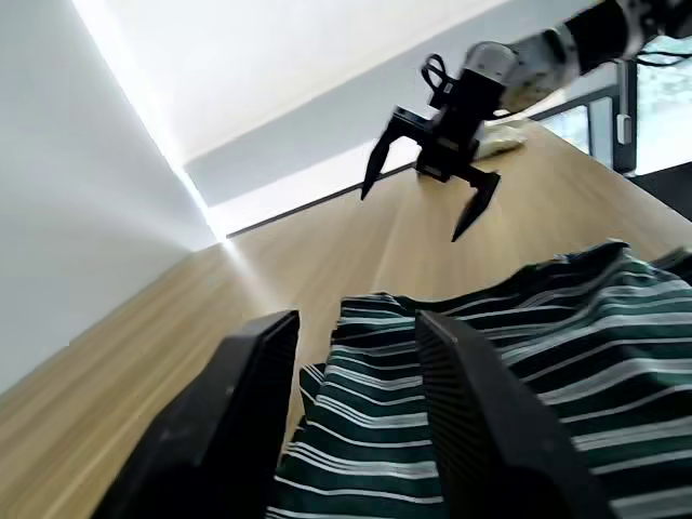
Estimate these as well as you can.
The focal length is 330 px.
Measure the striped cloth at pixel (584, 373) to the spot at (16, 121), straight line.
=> I get 919 millimetres.
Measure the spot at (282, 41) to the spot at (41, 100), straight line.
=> I get 519 millimetres.
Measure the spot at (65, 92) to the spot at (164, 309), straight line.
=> I get 498 millimetres.
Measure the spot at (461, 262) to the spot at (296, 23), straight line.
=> I get 743 millimetres.
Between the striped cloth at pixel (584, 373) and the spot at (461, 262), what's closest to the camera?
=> The closer one is the striped cloth at pixel (584, 373).
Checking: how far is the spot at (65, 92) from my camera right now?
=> The depth is 666 millimetres.
